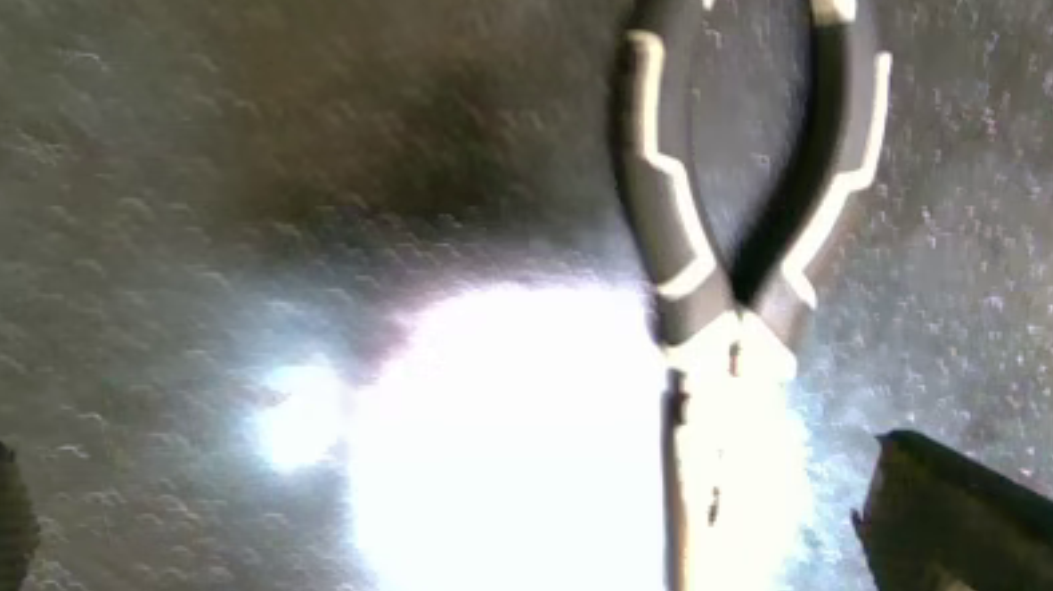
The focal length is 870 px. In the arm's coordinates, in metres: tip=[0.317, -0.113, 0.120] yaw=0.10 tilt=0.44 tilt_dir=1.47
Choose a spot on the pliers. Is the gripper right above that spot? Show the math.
Pliers: pixel (677, 223)
Spot straight below the gripper: (413, 312)
Offset right in the picture ≈ 0.062 m
Offset up in the picture ≈ 0.022 m
Picture right, in the arm's axes = (cos(yaw), sin(yaw)) = (cos(0.10), sin(0.10)) = (0.995, 0.100)
Picture up, in the arm's axes = (-sin(yaw), cos(yaw)) = (-0.100, 0.995)
Move = offset right × picture right + offset up × picture up = 0.062 × (0.995, 0.100) + 0.022 × (-0.100, 0.995) = (0.059, 0.028) m
Target = tip + move = (0.317, -0.113) + (0.059, 0.028) = (0.376, -0.085) m
Length of the move = √(0.059² + 0.028²) = 0.065 m
Lined up (within 0.02 m)? 0.065 ≥ 0.02, so no
